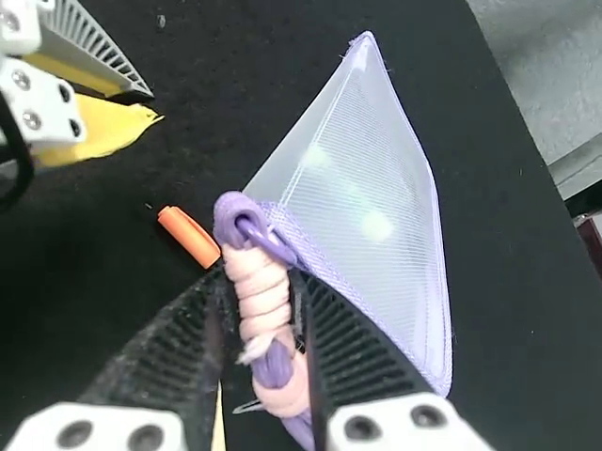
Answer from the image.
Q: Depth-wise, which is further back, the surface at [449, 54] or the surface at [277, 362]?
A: surface at [449, 54]
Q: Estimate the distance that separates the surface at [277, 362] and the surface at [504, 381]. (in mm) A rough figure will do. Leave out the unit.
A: 269
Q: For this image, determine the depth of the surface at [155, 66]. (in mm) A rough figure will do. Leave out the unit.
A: 272
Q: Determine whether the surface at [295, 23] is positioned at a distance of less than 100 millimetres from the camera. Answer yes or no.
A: no
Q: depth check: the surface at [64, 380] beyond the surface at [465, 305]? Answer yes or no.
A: no
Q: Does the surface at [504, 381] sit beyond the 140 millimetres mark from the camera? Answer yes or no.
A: yes
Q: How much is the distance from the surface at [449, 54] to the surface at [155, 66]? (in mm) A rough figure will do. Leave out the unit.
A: 273
